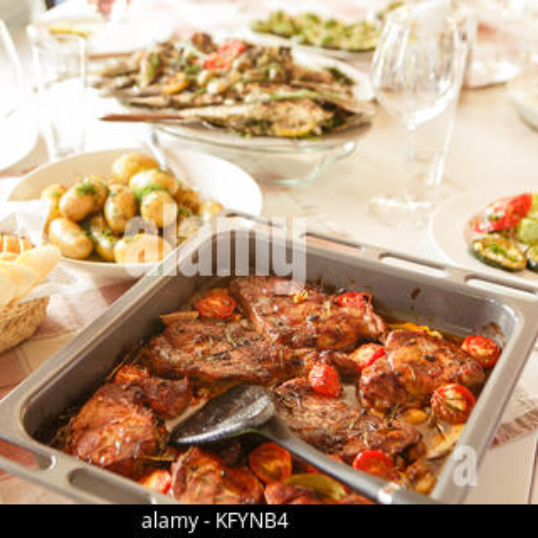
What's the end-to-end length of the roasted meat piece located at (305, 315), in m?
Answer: 0.137
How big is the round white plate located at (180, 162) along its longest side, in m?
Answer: 0.262
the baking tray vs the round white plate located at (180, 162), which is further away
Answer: round white plate
